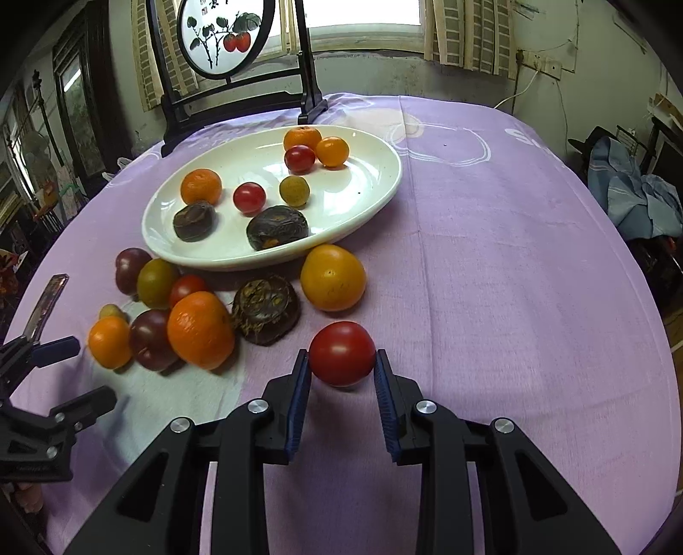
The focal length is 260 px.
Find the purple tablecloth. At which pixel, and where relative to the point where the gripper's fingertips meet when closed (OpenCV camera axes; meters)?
(512, 278), offset (0.119, -0.045, 0.029)

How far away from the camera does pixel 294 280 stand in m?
0.172

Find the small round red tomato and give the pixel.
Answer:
(341, 353)

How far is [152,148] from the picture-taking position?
454 millimetres

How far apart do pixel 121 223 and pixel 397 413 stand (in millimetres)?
402

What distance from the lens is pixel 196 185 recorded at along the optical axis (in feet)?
0.691

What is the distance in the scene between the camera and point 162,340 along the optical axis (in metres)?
0.123

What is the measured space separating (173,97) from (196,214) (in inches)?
20.00

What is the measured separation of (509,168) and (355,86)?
903 mm

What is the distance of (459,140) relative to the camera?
29.7 centimetres

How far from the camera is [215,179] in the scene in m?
0.220

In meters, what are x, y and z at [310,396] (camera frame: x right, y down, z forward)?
(-0.017, 0.054, 0.126)

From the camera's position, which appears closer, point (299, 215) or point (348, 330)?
point (348, 330)

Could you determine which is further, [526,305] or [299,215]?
[299,215]

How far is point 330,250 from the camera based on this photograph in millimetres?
148

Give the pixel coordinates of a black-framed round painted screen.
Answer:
[226, 38]

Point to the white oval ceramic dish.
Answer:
(384, 188)

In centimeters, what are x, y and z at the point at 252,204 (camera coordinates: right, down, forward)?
(-7.6, -7.3, 20.5)

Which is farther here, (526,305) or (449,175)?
(449,175)

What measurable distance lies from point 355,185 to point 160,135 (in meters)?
1.524

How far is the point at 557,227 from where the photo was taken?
18.7 centimetres
